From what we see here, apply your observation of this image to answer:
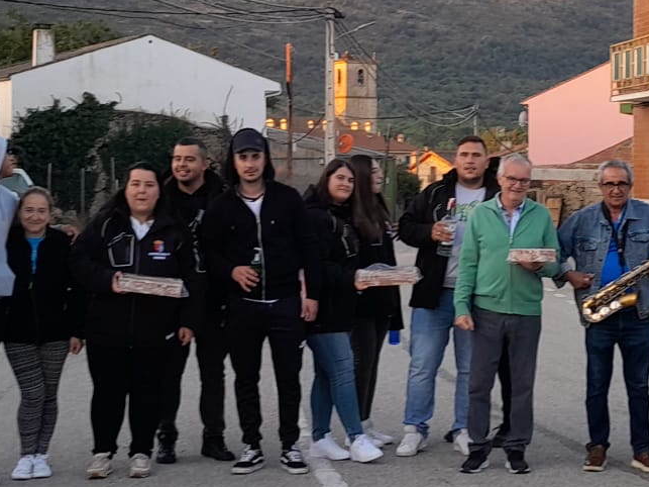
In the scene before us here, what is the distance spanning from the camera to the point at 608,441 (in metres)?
8.59

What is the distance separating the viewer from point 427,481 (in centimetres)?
836

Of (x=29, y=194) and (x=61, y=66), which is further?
(x=61, y=66)

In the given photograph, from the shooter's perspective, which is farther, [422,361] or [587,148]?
[587,148]

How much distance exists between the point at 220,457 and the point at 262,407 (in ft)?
6.78

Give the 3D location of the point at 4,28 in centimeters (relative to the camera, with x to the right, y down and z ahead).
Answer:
(-1467, -996, 7380)

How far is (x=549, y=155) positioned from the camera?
6597cm

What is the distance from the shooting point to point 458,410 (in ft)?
30.9

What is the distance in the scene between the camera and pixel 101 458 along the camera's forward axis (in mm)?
8560

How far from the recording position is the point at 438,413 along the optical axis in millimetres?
11178

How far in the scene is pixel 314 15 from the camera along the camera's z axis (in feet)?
148

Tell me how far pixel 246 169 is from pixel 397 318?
1515 mm

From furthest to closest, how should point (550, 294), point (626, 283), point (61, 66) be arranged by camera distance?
point (61, 66), point (550, 294), point (626, 283)

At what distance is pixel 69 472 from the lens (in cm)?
881

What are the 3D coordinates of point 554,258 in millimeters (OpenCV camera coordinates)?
(1269, 83, 8476)

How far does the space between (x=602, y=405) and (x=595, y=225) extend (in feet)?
3.36

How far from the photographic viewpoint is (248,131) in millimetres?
8547

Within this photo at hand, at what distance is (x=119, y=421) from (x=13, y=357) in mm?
658

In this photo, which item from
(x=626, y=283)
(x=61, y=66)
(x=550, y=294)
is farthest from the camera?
(x=61, y=66)

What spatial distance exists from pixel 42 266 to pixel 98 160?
129ft

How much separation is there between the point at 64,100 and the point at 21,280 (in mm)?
49678

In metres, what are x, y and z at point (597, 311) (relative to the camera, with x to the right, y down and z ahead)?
(1.50, 0.38, 8.43)

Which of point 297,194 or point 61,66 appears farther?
point 61,66
